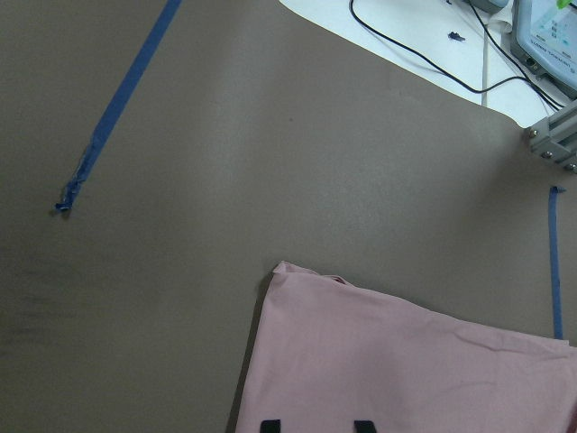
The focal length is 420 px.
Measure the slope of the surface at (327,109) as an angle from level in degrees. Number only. 0
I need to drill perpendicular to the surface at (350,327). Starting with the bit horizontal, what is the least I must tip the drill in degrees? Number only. 89
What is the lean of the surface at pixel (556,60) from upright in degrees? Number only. 89
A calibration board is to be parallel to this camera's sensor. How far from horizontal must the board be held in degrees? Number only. 30
